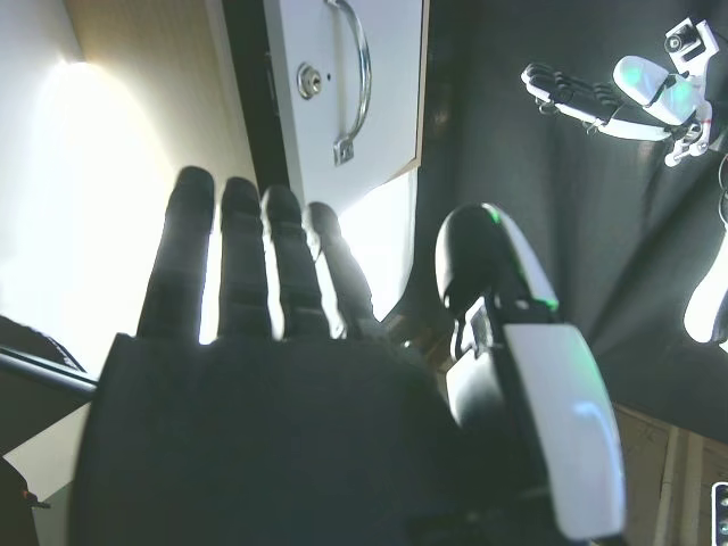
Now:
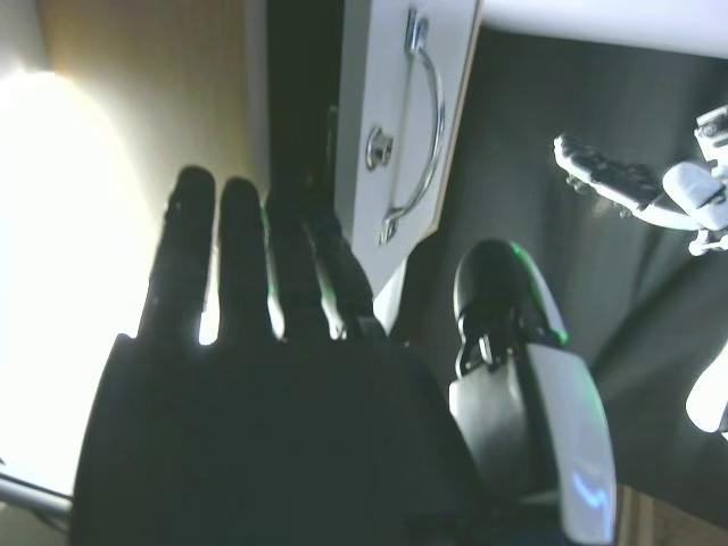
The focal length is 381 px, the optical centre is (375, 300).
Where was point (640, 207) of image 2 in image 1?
[604, 122]
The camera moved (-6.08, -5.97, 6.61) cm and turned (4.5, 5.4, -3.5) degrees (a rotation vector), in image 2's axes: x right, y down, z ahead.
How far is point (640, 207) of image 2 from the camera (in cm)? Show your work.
Same point in image 1: (604, 122)
Lens distortion: small
With the camera's turn undone = (604, 122) rotated by (-4.5, -5.4, 3.5) degrees = (560, 177)
Disparity in x = 560 - 640 = -80 px
Pixels from centre = 560 - 375 = 185 px
Depth = (focal length × move right - pixels from centre × move ahead) / disparity = (381 × (-6.08) - 185 × 6.61) / (-80) = (-2316.48 - 1222.85) / (-80) = -3539.33 / (-80) = 44.2 cm
